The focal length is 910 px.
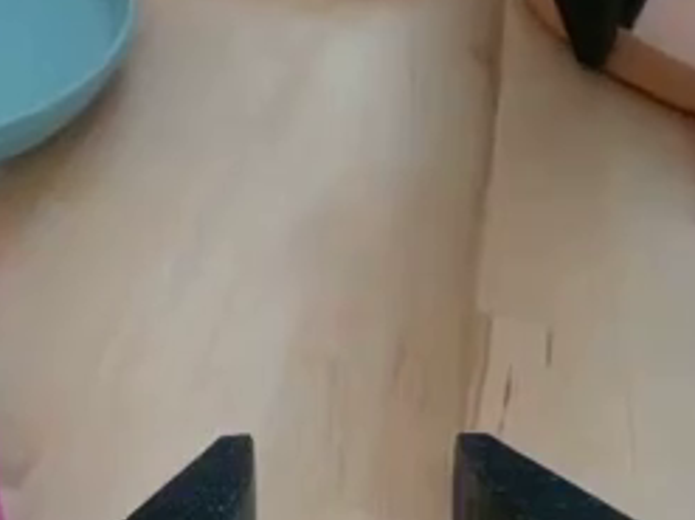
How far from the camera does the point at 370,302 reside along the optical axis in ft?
0.795

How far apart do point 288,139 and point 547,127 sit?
0.094 m

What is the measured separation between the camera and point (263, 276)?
0.241 m

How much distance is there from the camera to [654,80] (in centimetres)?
35.0

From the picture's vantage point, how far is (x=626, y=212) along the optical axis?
0.974 feet

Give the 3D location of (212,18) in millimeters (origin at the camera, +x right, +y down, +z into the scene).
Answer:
(-49, -87, 333)

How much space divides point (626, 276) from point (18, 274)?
170 millimetres

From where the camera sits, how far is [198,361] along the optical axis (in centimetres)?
21.5

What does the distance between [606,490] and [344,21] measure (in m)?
0.207

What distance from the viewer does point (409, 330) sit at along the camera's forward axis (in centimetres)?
23.8

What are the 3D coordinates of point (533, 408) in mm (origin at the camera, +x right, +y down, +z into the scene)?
(45, 37, 227)

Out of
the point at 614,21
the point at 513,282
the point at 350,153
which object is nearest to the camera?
the point at 513,282

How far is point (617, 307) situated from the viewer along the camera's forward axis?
26.1 cm

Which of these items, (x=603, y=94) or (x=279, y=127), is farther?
(x=603, y=94)

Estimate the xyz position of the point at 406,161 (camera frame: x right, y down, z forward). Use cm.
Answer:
(1.8, -3.1, 29.2)

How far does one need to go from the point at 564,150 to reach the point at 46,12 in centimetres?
18.0

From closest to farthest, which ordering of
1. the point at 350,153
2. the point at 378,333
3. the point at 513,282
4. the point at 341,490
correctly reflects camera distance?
the point at 341,490
the point at 378,333
the point at 513,282
the point at 350,153

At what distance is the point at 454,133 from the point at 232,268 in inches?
4.14

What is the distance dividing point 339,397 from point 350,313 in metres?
0.028

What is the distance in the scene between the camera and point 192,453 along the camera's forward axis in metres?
0.196

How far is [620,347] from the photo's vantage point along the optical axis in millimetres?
250

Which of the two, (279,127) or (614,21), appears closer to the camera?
(279,127)

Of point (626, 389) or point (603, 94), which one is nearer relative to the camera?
point (626, 389)
